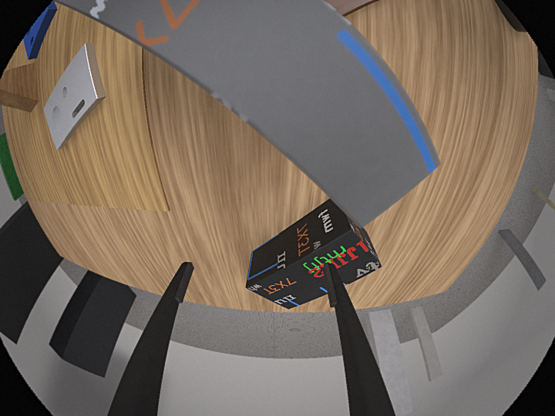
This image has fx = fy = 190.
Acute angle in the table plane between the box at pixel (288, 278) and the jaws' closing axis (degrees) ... 43
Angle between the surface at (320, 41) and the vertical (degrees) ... 90
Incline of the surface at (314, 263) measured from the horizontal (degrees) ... 0
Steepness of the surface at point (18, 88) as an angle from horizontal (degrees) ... 90
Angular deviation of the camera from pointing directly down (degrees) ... 35
